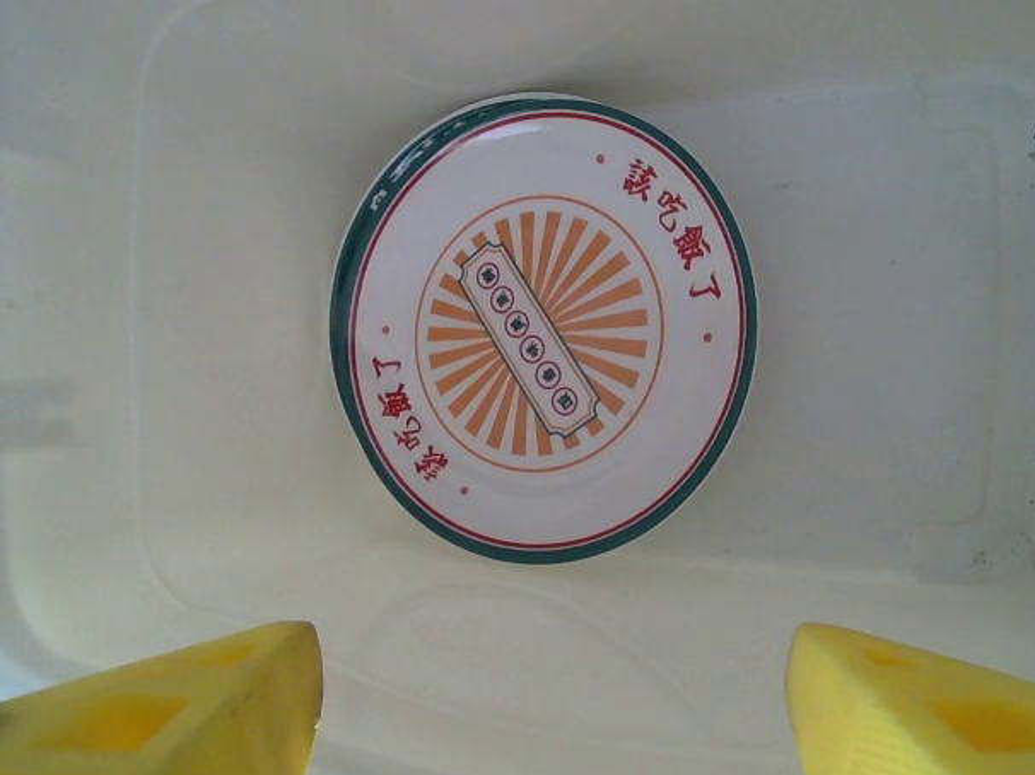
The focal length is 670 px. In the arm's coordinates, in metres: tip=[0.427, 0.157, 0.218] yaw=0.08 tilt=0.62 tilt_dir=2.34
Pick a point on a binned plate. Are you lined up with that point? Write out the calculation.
Binned plate: at (547, 323)
Spot straight below the gripper: (754, 497)
Gap right in the picture ≈ -0.074 m
Gap up in the picture ≈ 0.070 m
Picture right, in the arm's axes = (cos(yaw), sin(yaw)) = (cos(0.08), sin(0.08)) = (0.997, 0.080)
Picture up, in the arm's axes = (-sin(yaw), cos(yaw)) = (-0.080, 0.997)
Move = gap right × picture right + gap up × picture up = -0.074 × (0.997, 0.080) + 0.070 × (-0.080, 0.997) = (-0.079, 0.064) m
Target = tip + move = (0.427, 0.157) + (-0.079, 0.064) = (0.348, 0.221) m
Distance to move = √((-0.079)² + 0.064²) = 0.102 m
Lined up (within 0.02 m)? 0.102 ≥ 0.02, so no
